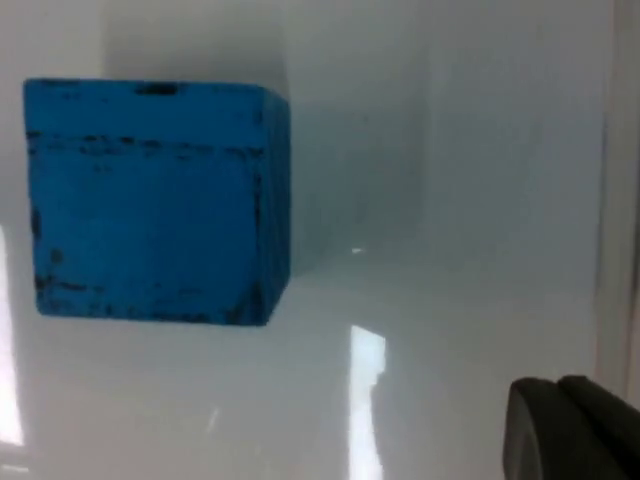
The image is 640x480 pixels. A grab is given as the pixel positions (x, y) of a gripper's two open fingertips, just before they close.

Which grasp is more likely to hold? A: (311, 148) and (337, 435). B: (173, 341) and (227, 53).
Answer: B

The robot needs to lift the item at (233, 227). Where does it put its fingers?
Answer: [[110, 57], [250, 340]]

